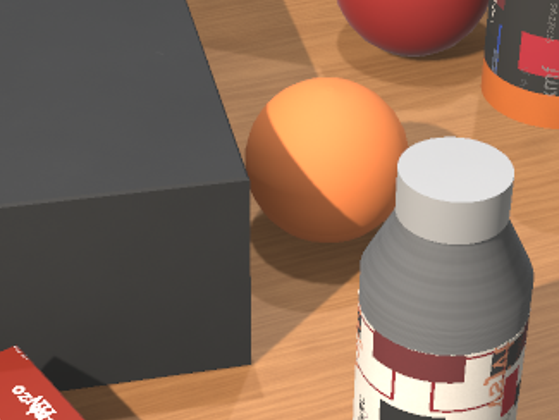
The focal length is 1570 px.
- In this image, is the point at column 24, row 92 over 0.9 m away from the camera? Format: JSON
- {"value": false}
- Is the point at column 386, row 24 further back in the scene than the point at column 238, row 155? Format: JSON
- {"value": true}
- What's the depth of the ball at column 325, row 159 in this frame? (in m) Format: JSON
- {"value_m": 0.513}
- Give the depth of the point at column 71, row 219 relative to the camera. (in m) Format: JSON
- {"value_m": 0.451}
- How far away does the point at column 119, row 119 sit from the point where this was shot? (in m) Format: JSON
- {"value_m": 0.480}
